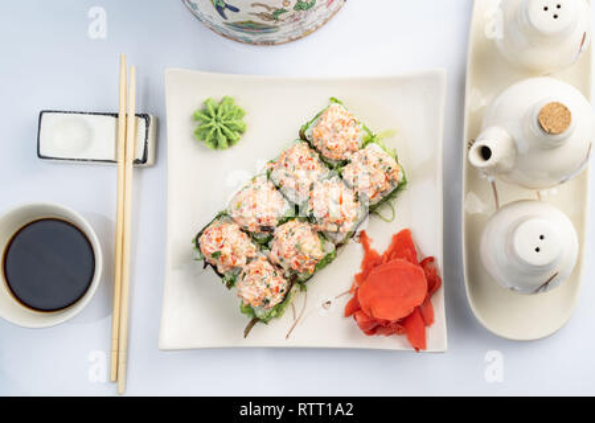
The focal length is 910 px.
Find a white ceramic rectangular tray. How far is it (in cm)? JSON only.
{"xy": [265, 143], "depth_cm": 64.0}
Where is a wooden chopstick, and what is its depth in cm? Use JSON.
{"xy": [118, 221], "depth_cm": 63.4}
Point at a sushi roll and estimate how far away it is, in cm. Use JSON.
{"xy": [225, 247], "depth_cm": 60.9}
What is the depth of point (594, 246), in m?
0.646
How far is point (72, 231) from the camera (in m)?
0.618
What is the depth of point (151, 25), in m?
0.657
